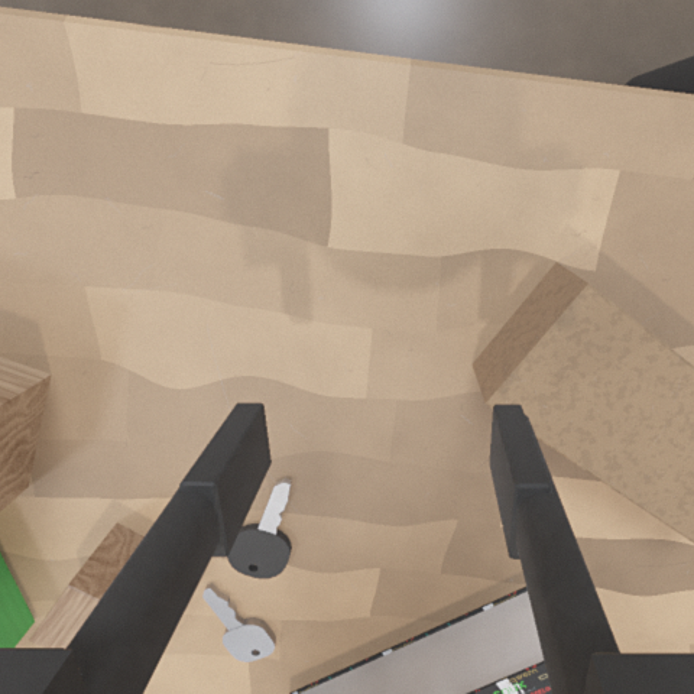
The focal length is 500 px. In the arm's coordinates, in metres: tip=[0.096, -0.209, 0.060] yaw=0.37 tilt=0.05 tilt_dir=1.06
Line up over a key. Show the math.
Key: at (263, 541)
Going straight down, the gripper lands at: (386, 354)
Offset right in the image ~ -0.049 m
Offset up in the image ~ -0.077 m
Image right, in the arm's axes = (cos(yaw), sin(yaw)) = (cos(0.37), sin(0.37)) = (0.932, 0.362)
Image up, in the arm's axes = (-sin(yaw), cos(yaw)) = (-0.362, 0.932)
Move = offset right * image right + offset up * image up = -0.049 * (0.932, 0.362) + (-0.077) * (-0.362, 0.932) = (-0.018, -0.090) m
New position = tip + move = (0.096, -0.209) + (-0.018, -0.090) = (0.078, -0.299) m
Distance to move = sqrt((-0.018)**2 + (-0.090)**2) = 0.092 m
Lined up to begin with (within 0.02 m)? 0.092 >= 0.02, so no
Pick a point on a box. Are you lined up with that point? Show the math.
Box: at (636, 412)
Going straight down, the gripper lands at: (386, 354)
Offset right in the image ~ 0.077 m
Offset up in the image ~ -0.007 m
Image right, in the arm's axes = (cos(yaw), sin(yaw)) = (cos(0.37), sin(0.37)) = (0.932, 0.362)
Image up, in the arm's axes = (-sin(yaw), cos(yaw)) = (-0.362, 0.932)
Move = offset right * image right + offset up * image up = 0.077 * (0.932, 0.362) + (-0.007) * (-0.362, 0.932) = (0.074, 0.021) m
New position = tip + move = (0.096, -0.209) + (0.074, 0.021) = (0.170, -0.188) m
Distance to move = sqrt(0.074**2 + 0.021**2) = 0.077 m
Lined up (within 0.02 m)? 0.077 >= 0.02, so no
